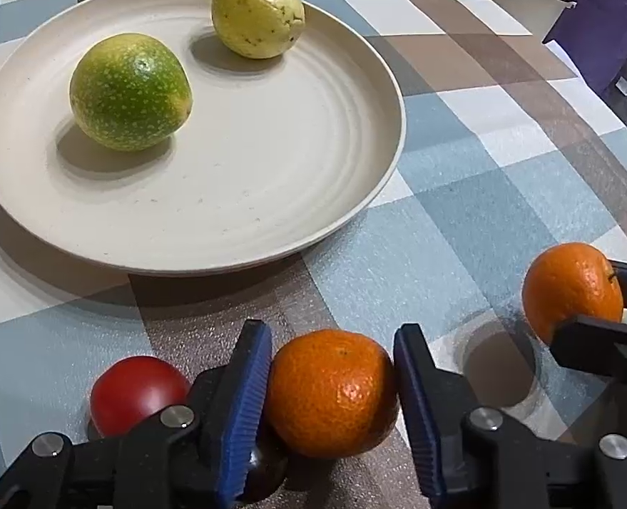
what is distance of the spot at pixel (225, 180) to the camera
About 18.0 cm from the camera.

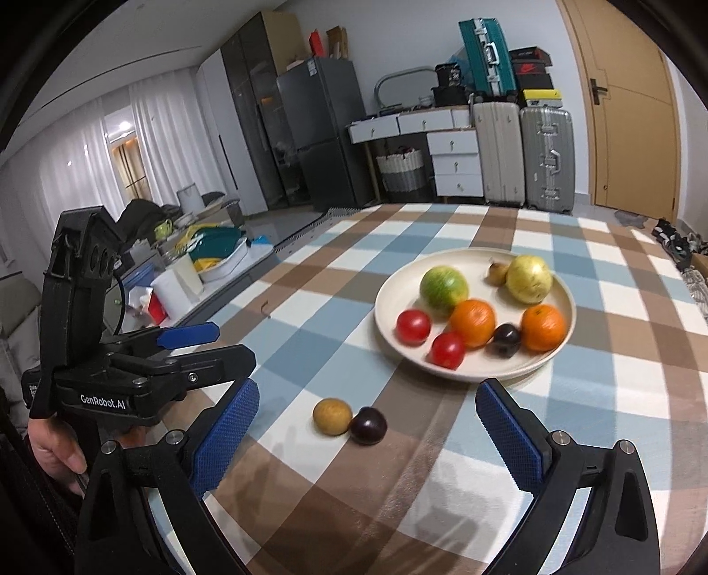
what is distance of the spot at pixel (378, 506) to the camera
About 13.7 cm from the camera.

